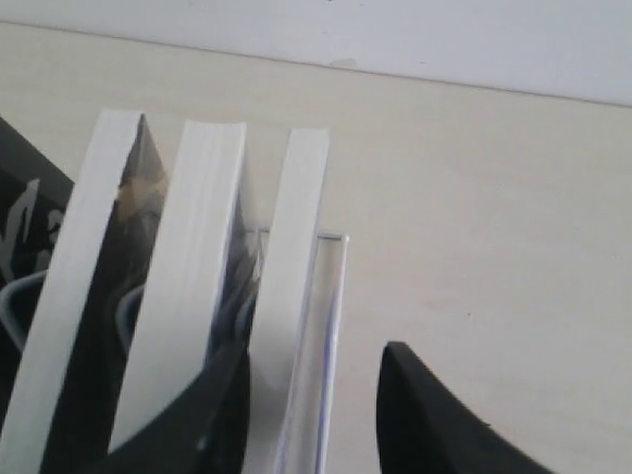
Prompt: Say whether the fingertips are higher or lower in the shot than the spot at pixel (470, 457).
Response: higher

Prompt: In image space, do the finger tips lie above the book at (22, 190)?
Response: no

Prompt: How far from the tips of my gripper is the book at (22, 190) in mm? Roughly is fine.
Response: approx. 131 mm

